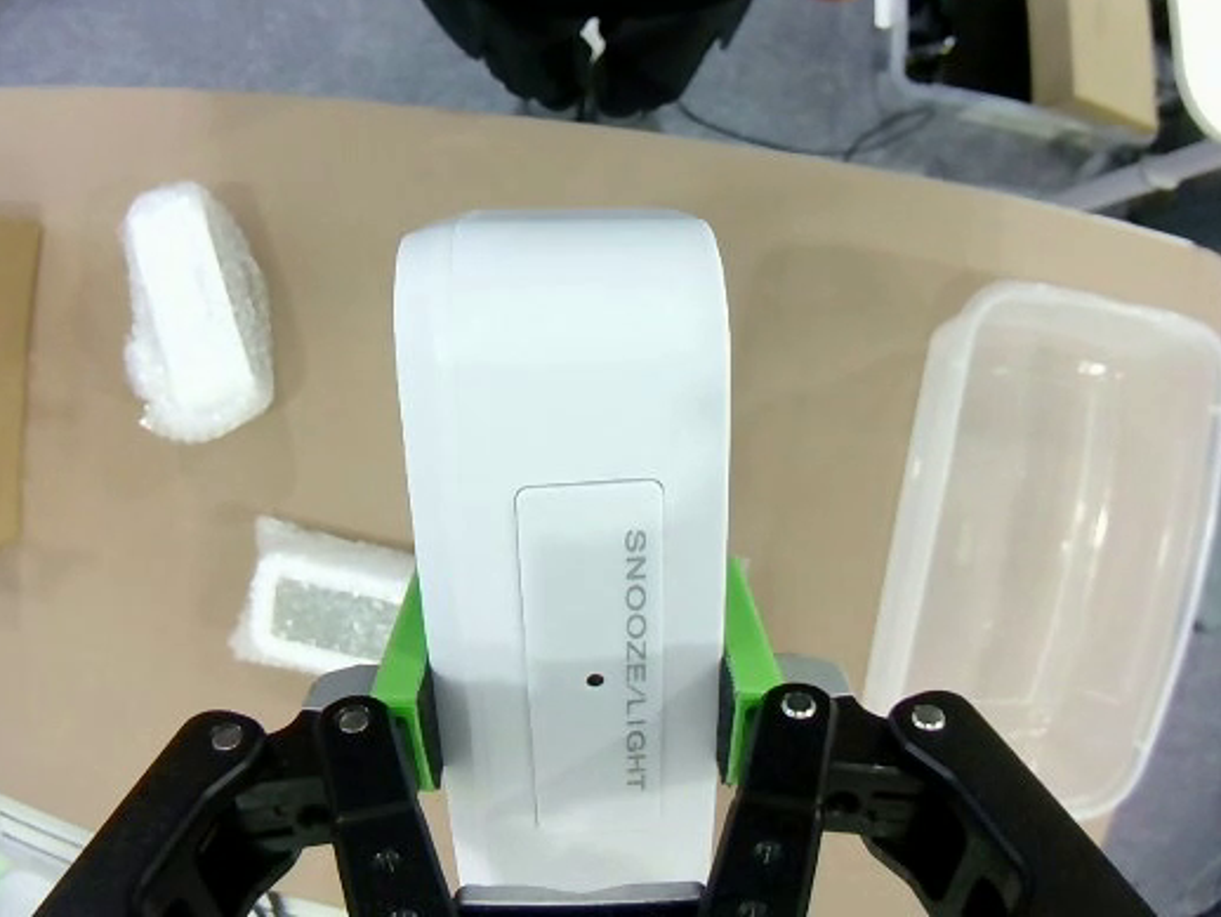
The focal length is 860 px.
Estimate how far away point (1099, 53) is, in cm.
115.4
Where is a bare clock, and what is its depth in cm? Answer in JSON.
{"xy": [562, 425], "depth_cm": 10.8}
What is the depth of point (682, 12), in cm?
64.0
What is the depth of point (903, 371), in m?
0.537
